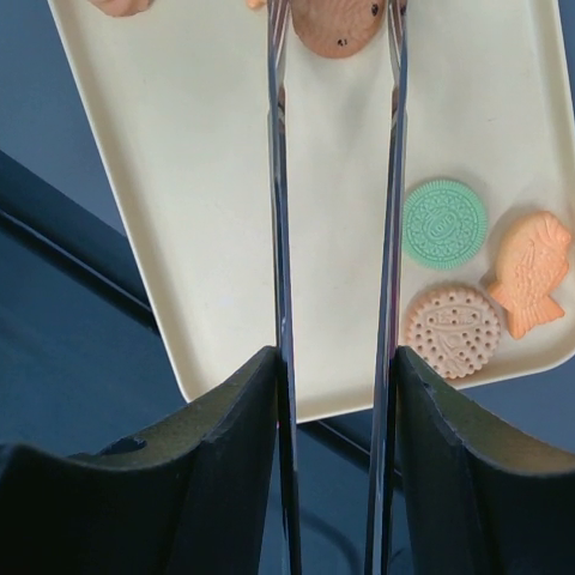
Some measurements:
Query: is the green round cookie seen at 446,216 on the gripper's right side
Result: yep
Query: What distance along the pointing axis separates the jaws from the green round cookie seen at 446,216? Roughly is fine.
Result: 9cm
